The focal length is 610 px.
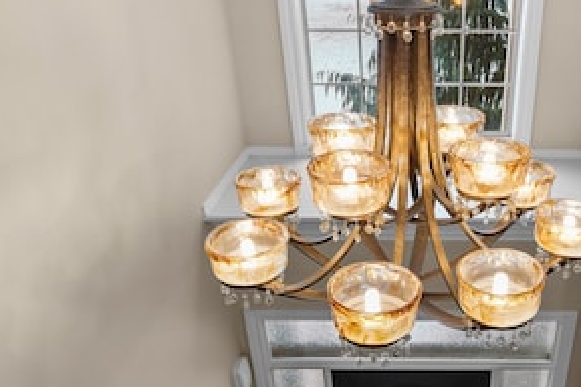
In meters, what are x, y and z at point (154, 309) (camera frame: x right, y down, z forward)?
(-0.49, 0.44, 2.45)

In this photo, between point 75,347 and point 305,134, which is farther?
point 305,134

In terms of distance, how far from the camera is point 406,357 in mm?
3650

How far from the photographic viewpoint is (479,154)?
1.57 m

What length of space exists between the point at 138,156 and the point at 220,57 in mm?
1020

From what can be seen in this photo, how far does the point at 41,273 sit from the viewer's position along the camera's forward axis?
182cm

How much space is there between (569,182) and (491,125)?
62 centimetres

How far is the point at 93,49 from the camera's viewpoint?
2108mm

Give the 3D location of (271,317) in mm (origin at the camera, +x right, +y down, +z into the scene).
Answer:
(-87, 697, 3501)

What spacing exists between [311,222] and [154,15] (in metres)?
1.20

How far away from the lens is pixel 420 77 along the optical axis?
157cm

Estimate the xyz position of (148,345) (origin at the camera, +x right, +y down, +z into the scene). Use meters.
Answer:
(-0.50, 0.57, 2.40)

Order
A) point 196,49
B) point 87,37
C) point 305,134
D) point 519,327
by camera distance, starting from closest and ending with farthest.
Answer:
1. point 519,327
2. point 87,37
3. point 196,49
4. point 305,134

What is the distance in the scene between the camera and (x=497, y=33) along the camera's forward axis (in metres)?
3.21

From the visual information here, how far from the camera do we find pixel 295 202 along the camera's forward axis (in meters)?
1.89

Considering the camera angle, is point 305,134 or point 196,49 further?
point 305,134

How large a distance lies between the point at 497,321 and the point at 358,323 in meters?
0.33

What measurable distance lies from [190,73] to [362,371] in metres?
2.07

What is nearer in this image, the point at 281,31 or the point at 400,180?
the point at 400,180

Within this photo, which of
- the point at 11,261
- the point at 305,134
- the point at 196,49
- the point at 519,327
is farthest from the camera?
the point at 305,134

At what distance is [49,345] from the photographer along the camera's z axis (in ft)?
6.08

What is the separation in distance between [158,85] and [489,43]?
177cm

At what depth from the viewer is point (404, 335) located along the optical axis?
4.63ft
